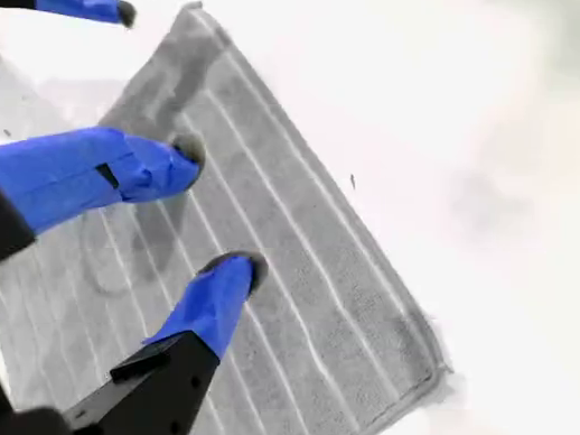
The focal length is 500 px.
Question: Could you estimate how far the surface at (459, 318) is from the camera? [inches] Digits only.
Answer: 8.5

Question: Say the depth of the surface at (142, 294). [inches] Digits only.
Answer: 12.3

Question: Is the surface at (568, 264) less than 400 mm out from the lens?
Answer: Yes.

